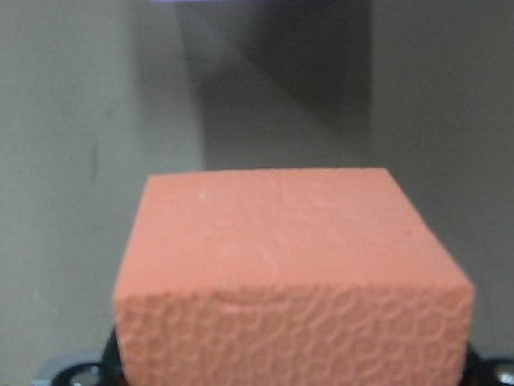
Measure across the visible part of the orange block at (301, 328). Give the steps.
True span ≈ 5.9 cm
Edges: (117, 328), (467, 328)
Span in pixels = 467 - 117 = 350 px
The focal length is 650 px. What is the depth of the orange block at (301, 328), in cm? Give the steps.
Depth = focal length * true span / span in pixels = 650 * 5.9 / 350 = 11.0 cm
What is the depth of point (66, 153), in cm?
23.8
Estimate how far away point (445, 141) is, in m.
0.231
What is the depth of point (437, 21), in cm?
22.1
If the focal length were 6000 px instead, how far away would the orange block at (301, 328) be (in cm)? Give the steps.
Depth = focal length * true span / span in pixels = 6000 * 5.9 / 350 = 101.1 cm
